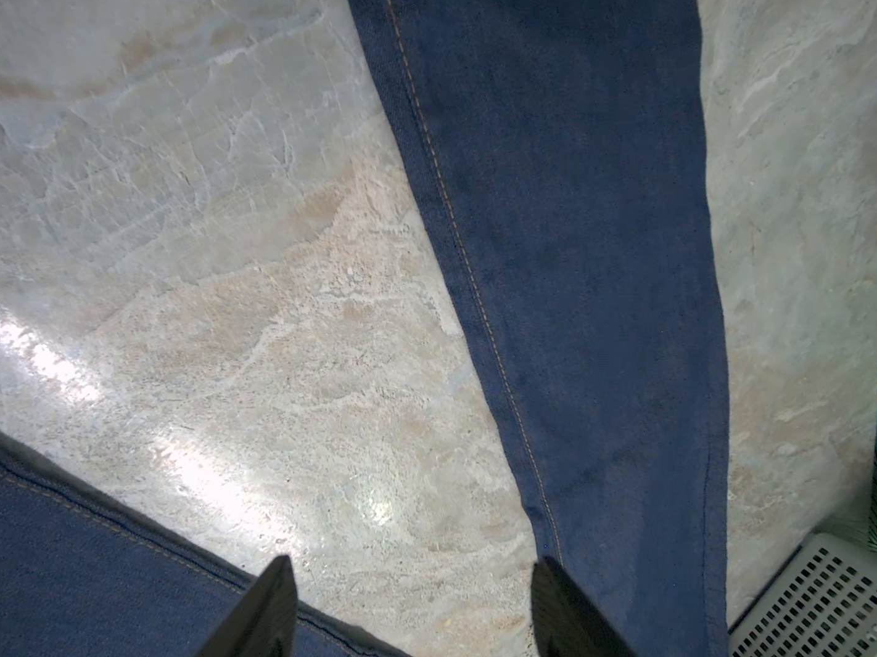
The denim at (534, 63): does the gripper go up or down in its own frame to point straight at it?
up
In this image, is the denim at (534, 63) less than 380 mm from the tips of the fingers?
yes
